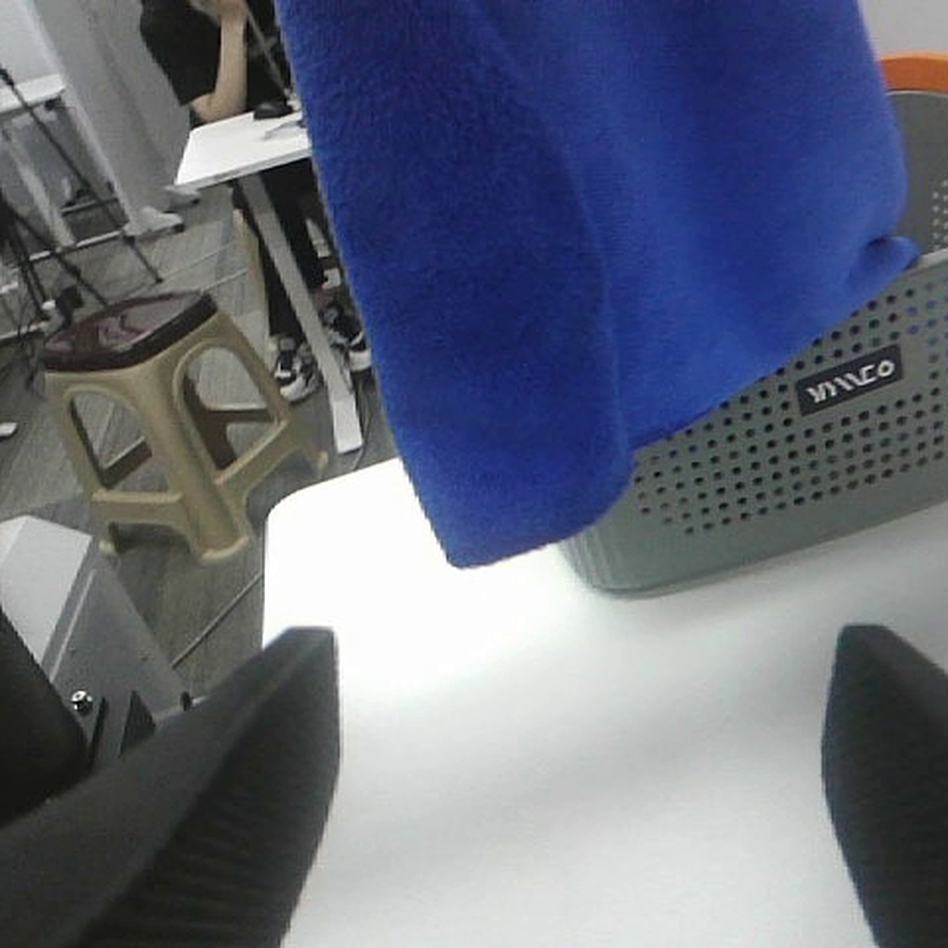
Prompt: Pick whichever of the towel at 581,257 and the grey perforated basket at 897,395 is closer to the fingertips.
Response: The towel is nearer.

